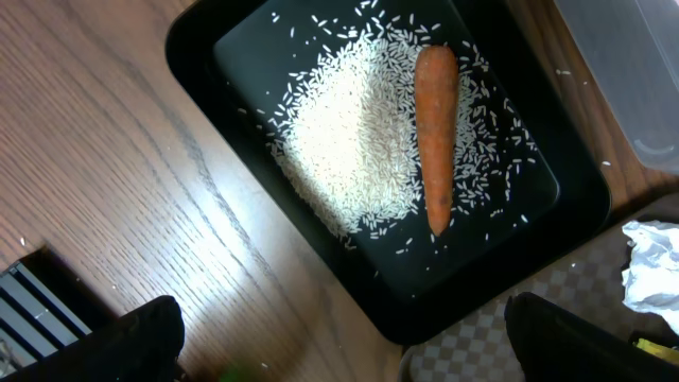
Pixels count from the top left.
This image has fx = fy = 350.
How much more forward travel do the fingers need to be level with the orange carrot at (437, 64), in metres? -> About 0.159 m
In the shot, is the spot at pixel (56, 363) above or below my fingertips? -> Below
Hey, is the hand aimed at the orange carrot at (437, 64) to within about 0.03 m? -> No
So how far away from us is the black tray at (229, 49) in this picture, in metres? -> About 0.238 m
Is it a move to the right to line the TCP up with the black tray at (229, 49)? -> No
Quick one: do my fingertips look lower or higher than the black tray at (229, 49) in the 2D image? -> Lower
